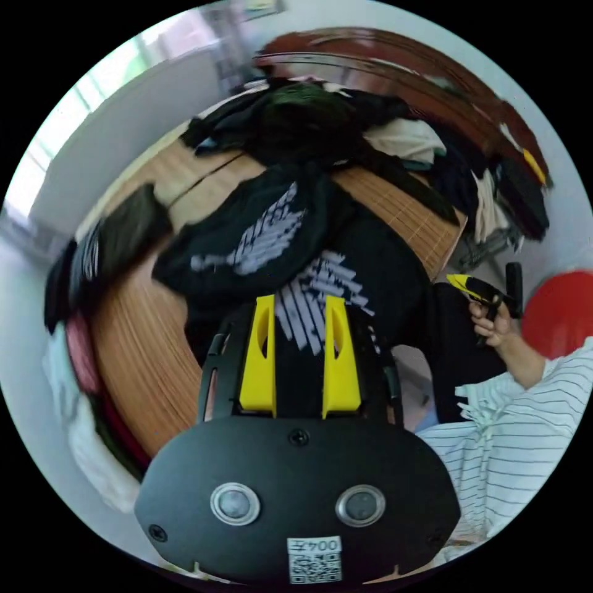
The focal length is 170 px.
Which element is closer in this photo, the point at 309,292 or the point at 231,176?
the point at 309,292

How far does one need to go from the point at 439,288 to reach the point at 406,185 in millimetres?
342

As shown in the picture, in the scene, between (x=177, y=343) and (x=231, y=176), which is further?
(x=231, y=176)

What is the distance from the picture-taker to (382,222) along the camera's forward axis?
363 millimetres

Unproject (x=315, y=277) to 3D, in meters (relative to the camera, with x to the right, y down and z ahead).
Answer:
(0.032, -0.048, 0.333)

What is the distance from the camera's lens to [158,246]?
1.270 feet

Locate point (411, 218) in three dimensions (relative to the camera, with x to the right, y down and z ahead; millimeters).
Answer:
(300, -222, 375)

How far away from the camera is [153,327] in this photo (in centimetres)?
34.0

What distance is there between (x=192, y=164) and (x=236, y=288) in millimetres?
593

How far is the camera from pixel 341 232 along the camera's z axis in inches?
14.04

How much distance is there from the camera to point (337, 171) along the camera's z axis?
0.42m

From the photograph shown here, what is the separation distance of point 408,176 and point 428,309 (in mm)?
444

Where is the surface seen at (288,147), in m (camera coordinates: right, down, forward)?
(-0.033, -0.511, 0.442)

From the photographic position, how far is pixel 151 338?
0.34 metres

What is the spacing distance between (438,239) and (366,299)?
0.29 meters

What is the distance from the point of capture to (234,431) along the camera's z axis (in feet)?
0.15

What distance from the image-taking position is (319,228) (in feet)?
1.12

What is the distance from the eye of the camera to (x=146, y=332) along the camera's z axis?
339mm

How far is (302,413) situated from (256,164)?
0.67 metres

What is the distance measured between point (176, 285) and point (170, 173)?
1.824 feet
